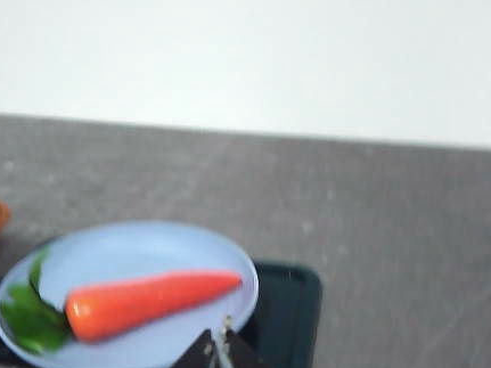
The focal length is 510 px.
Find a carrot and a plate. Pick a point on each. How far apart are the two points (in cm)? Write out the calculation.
Carrot: pixel (100, 310), depth ≈ 35.4 cm
Plate: pixel (141, 247), depth ≈ 47.1 cm
Gap in the image plane ≈ 4.4 cm
Depth gap = 47.1 - 35.4 = 11.7 cm
Total distance = √(gap in the image plane² + depth gap²) = √(4.4² + 11.7²) = 12.5 cm
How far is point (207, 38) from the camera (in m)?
0.723
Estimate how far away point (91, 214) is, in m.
0.559
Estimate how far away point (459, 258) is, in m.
0.472
